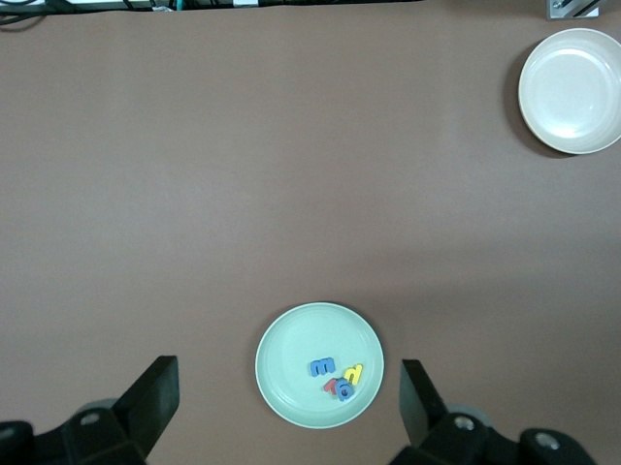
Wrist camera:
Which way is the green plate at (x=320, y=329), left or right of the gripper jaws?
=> Right
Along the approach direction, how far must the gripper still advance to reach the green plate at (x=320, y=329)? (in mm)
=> 430 mm
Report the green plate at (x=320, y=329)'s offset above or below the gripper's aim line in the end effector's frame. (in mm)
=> Down 126 mm
